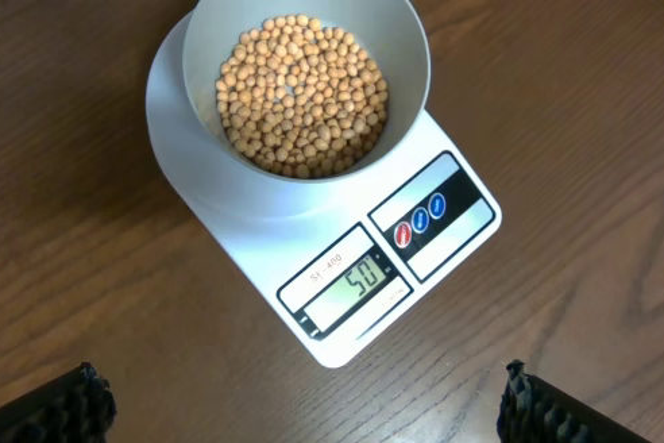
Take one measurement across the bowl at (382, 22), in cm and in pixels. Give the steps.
Actual size ≈ 11.6 cm
Edge pixels: (188, 91), (427, 91)
Apparent size = 427 − 188 = 239 px
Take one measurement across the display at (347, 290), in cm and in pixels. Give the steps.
Actual size ≈ 5.1 cm
Edge pixels: (313, 321), (377, 265)
Apparent size = √((377 − 313)² + (321 − 265)²) = 85 px
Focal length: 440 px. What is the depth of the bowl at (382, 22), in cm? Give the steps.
Depth = focal length × actual size ÷ apparent size = 440 × 11.6 ÷ 239 = 21.4 cm
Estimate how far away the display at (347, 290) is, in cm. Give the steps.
Depth = focal length × actual size ÷ apparent size = 440 × 5.1 ÷ 85 = 26.4 cm
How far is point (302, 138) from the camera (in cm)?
23.6
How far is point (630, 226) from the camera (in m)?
0.302
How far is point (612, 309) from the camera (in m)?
0.295
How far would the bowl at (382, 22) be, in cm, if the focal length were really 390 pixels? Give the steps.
Depth = focal length × actual size ÷ apparent size = 390 × 11.6 ÷ 239 = 18.9 cm
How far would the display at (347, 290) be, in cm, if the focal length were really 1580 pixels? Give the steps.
Depth = focal length × actual size ÷ apparent size = 1580 × 5.1 ÷ 85 = 94.8 cm
